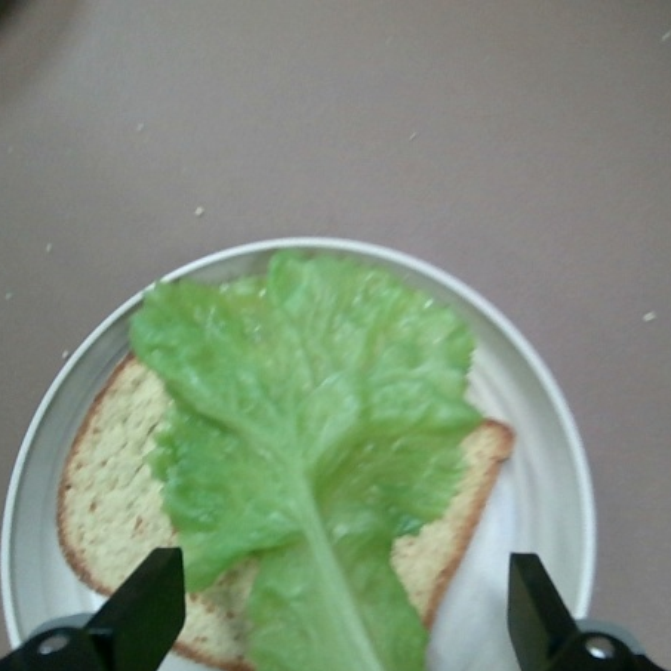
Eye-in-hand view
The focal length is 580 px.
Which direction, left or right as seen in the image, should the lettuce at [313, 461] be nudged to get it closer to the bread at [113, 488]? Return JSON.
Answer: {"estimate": "left"}
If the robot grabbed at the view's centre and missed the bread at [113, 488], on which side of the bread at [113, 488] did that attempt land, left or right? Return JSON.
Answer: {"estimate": "right"}
